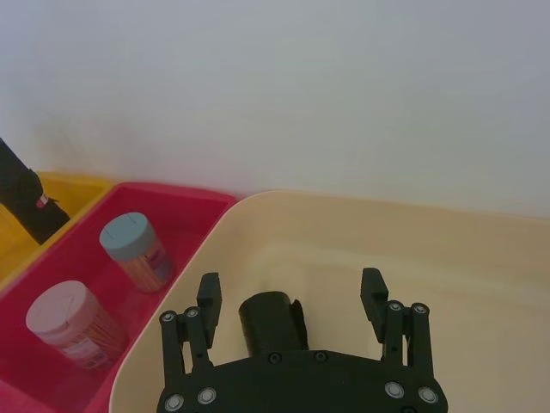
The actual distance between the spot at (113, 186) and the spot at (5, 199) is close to 0.12 m.
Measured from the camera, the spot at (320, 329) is 0.32 m away.
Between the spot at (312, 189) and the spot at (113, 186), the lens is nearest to the spot at (312, 189).
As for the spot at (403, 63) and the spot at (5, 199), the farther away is the spot at (5, 199).
